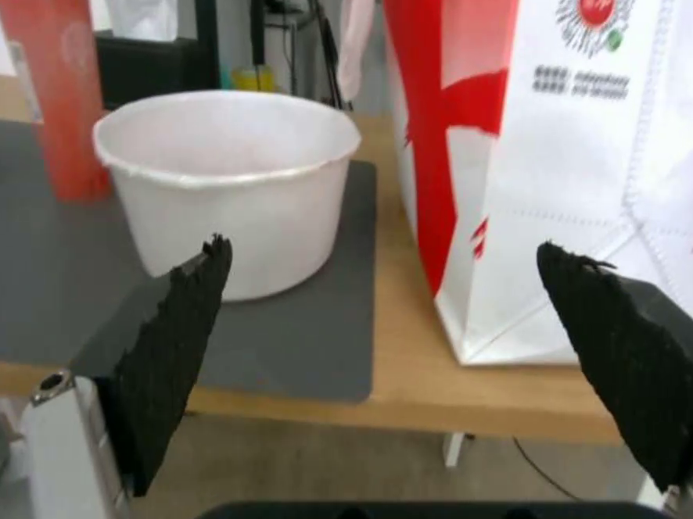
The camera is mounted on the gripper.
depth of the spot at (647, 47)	22 cm
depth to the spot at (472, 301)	28 cm
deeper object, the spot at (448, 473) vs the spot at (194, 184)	The spot at (448, 473)
